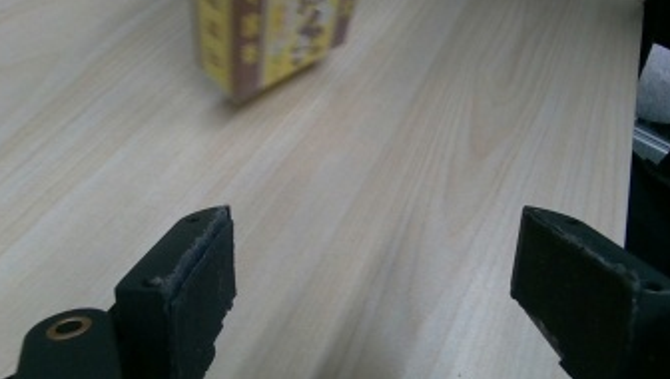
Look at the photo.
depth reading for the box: 14.9 centimeters.
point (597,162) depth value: 20.1 centimeters.
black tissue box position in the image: Not in this picture.
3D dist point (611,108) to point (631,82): 3.3 centimeters.
